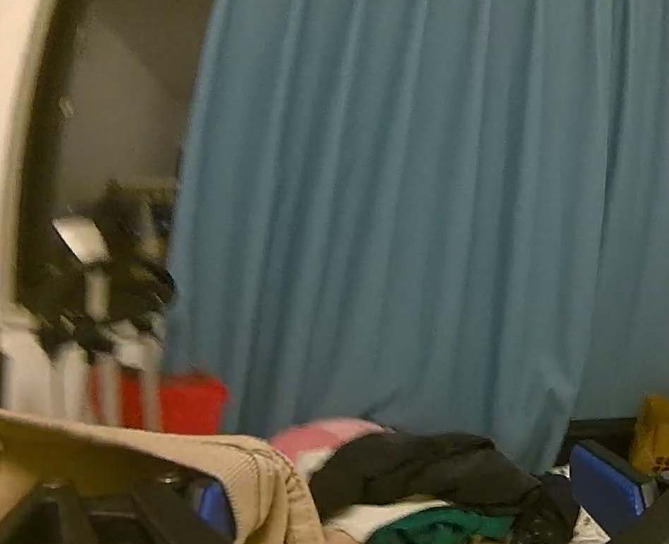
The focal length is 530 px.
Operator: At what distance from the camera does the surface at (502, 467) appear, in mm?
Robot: About 987 mm.
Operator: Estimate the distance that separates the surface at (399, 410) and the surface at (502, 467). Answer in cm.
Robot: I'd say 41.3 cm.
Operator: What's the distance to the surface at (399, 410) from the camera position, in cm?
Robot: It's roughly 136.2 cm from the lens.
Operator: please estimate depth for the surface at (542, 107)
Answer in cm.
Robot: Close to 132.9 cm.
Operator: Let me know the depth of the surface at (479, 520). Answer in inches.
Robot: The depth is 36.5 in.
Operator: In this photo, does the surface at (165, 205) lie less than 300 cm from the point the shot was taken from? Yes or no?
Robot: yes
